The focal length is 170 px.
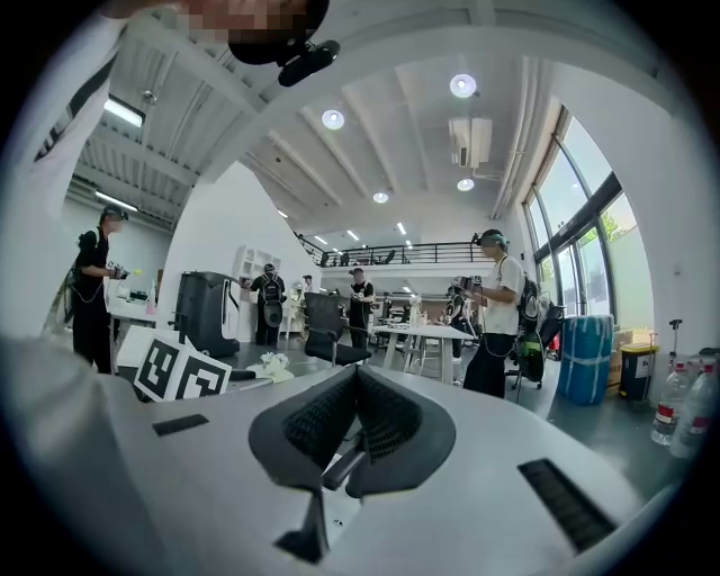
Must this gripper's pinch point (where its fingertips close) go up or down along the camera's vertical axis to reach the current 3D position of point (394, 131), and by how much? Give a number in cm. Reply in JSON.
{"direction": "up", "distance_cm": 434.5}

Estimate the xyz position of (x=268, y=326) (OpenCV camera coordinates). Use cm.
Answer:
(-175.8, 78.9, 294.8)

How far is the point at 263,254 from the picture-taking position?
343.2cm

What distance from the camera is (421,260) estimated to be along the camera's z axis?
18.965ft

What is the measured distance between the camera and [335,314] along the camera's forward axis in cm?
182.8

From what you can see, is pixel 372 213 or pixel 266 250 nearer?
pixel 266 250

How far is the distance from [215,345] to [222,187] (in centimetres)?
264.5

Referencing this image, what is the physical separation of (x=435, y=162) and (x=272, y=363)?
20.224 ft

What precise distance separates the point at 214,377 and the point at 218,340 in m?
2.272

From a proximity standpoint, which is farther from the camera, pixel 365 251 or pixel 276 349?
pixel 365 251

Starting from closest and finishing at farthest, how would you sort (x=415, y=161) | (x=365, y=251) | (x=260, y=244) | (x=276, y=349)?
1. (x=276, y=349)
2. (x=260, y=244)
3. (x=415, y=161)
4. (x=365, y=251)

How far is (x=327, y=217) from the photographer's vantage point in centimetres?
733.0

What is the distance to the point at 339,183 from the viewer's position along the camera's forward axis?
6030mm

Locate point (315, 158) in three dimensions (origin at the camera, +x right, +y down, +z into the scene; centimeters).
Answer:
(-153.7, -432.8, 487.9)

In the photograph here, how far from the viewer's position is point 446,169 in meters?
4.444

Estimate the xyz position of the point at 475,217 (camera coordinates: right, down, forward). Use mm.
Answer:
(3912, -2316, 4943)

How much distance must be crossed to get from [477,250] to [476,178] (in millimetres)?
2258

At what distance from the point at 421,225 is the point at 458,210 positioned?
4.669 ft

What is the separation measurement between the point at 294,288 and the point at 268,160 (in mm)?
4729

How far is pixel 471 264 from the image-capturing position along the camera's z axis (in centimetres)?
469.1

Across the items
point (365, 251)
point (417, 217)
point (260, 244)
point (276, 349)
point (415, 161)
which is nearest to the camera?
point (276, 349)

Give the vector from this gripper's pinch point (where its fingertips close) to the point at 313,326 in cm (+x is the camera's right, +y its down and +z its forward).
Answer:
(-41.7, 31.8, 135.6)

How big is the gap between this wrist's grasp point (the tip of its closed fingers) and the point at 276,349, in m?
3.243

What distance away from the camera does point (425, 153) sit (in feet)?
13.525

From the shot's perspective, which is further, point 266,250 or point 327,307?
point 266,250

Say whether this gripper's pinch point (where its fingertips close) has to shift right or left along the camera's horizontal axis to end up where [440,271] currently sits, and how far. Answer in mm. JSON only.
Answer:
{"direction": "right", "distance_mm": 2539}

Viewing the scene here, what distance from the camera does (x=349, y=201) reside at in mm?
6917
